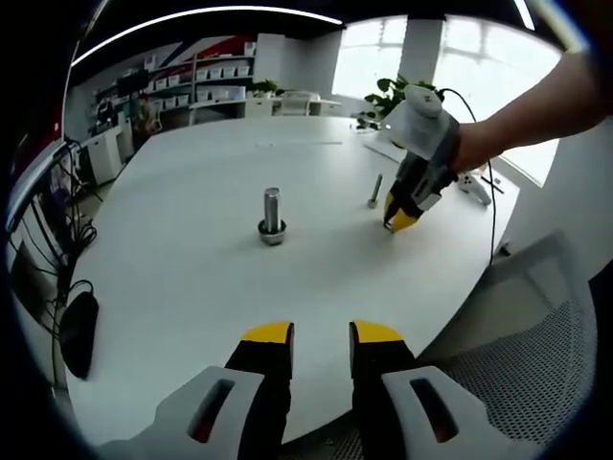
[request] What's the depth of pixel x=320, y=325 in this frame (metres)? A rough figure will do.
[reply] 0.18
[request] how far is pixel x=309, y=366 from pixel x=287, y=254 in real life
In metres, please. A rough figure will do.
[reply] 0.13
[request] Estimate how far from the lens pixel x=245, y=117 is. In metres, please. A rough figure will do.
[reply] 2.42
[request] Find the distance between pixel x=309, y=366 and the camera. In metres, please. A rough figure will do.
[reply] 0.15
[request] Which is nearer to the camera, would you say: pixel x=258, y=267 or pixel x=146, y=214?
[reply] pixel x=258, y=267
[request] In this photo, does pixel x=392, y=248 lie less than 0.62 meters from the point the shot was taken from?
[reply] Yep.
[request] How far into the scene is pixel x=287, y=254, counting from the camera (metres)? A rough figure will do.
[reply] 0.24
